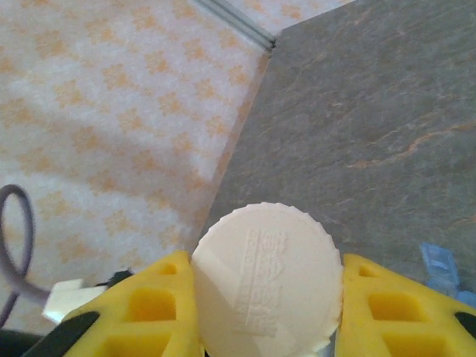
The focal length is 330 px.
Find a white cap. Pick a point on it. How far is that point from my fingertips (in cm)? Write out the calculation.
Where the fingertips would meet: pixel (276, 275), depth ≈ 9.3 cm
White cap: pixel (266, 264), depth ≈ 7.9 cm
Ahead = object depth - fingertip depth = 7.9 - 9.3 = -1.4 cm
Right of the fingertips ≈ -0.2 cm
Down from the fingertips ≈ -0.8 cm
Total distance = sqrt(ahead^2 + right^2 + down^2) = sqrt((-1.4)^2 + (-0.2)^2 + (-0.8)^2) = 1.6 cm
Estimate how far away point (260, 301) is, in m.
0.075
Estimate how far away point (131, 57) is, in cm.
70.6
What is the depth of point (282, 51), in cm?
76.5
